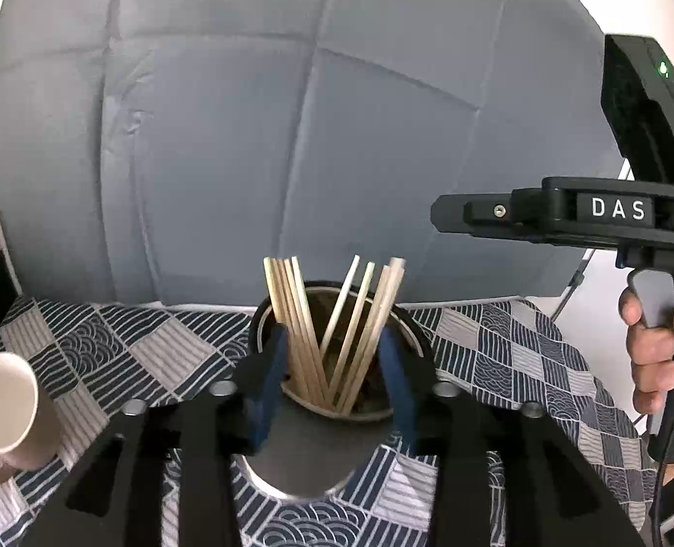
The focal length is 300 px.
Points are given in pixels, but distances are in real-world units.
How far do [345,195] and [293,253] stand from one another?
0.090m

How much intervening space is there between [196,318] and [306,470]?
245mm

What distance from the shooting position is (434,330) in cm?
44.7

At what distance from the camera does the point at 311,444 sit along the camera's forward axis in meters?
0.139

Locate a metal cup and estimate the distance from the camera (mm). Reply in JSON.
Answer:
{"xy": [305, 452], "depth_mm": 147}

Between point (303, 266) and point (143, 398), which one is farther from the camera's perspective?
point (303, 266)

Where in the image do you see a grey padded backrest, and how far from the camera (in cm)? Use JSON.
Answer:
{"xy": [285, 111], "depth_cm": 24.3}

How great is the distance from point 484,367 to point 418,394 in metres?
0.391

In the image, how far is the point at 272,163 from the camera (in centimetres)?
27.2

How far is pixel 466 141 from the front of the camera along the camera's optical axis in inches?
12.37

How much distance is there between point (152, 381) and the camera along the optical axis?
0.831ft

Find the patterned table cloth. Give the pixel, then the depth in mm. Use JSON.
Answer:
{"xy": [505, 354], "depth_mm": 436}

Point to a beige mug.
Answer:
[4, 408]

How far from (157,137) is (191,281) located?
17.3 cm

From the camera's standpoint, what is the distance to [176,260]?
0.305 m

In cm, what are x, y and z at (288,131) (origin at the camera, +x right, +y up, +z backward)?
(-4.5, 13.3, -25.6)

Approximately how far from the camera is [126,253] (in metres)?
0.279

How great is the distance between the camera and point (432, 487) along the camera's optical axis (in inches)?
9.36

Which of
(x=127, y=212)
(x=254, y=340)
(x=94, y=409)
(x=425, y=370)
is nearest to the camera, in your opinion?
(x=425, y=370)

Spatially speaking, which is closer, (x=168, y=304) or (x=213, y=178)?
(x=213, y=178)

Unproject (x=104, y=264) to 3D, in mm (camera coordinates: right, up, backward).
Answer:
(-273, 6, -276)
